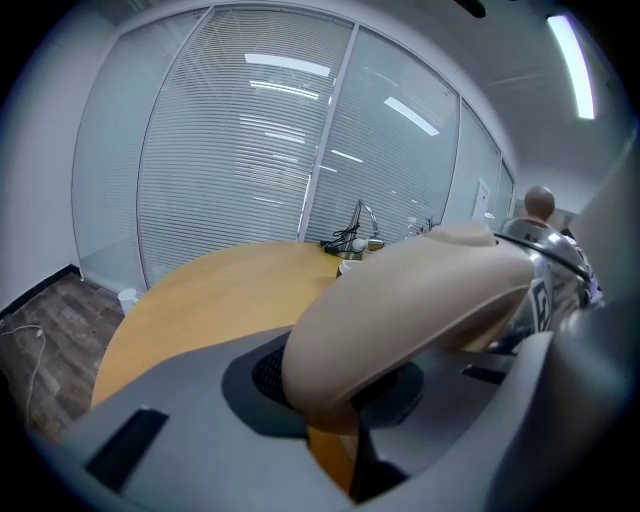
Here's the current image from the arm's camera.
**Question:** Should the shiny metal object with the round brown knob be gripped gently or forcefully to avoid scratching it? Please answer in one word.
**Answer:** Gently

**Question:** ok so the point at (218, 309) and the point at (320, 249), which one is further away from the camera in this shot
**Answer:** The point at (320, 249) lies farther out.

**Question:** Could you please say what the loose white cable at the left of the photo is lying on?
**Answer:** The white cable is lying on the dark wood-look floor.

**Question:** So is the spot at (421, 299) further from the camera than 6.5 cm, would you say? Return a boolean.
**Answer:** False

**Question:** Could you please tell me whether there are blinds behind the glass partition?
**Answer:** Yes, there are blinds behind the glass partition.

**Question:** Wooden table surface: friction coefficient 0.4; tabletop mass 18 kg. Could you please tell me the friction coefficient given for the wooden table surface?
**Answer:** The friction coefficient given for the wooden table surface is 0.4.

